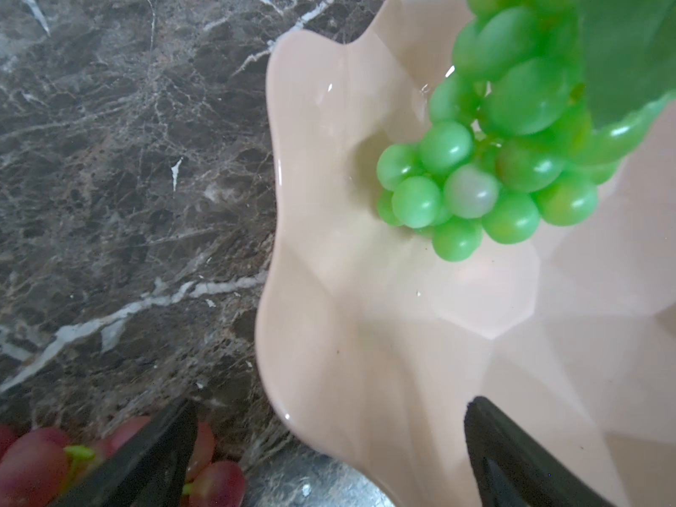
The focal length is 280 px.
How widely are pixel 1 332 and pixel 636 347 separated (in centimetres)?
29.4

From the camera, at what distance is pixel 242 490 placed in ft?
0.34

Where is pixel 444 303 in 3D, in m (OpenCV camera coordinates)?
(0.057, 0.025, 0.154)

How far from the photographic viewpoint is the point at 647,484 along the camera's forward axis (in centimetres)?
11.6

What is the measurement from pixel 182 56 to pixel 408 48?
0.427 feet

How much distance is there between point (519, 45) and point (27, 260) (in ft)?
0.68

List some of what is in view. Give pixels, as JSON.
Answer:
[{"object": "pale pink fruit bowl", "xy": [366, 328]}]

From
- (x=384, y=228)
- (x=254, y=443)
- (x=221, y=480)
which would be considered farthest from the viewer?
(x=384, y=228)

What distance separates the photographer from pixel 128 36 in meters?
0.16

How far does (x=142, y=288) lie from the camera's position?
0.423 feet

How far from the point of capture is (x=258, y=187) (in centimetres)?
15.4

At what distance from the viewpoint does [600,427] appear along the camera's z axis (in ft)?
0.44

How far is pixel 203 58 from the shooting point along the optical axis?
16.8cm

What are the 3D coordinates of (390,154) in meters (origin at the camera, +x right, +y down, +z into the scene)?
(0.022, -0.039, 0.121)

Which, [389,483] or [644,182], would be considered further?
[644,182]

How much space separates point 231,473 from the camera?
0.342ft

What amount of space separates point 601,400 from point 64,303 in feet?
0.82
